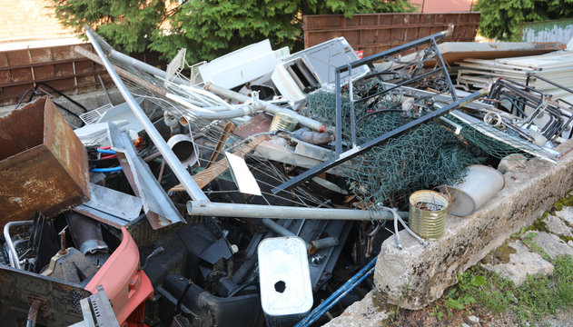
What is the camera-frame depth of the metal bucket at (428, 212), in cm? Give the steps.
Opposite edges: (428, 190), (428, 240)
Actual span parallel to the image plane ≈ 35.1 cm
Span in pixels = 240 - 190 = 50 px
Focal length ≈ 380 px
Distance from the camera = focal length · actual span / span in pixels = 380 · 35.1 / 50 = 266.8 cm
